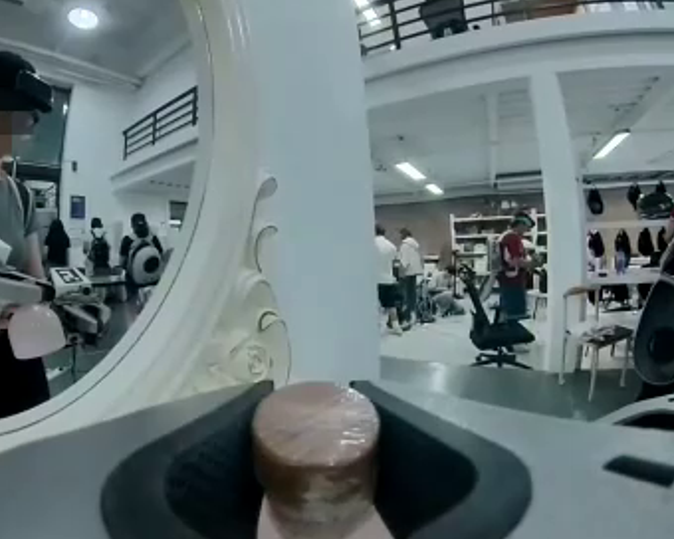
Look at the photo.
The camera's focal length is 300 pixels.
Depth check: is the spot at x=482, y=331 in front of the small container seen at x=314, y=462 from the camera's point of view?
no
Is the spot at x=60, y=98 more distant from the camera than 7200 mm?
no
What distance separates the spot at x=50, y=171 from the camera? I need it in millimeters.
roughly 3073 mm
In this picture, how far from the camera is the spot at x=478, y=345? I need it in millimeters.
roughly 2809 mm
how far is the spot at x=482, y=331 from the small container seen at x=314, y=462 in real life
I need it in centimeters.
roughly 312.1 cm
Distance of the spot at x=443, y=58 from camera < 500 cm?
yes
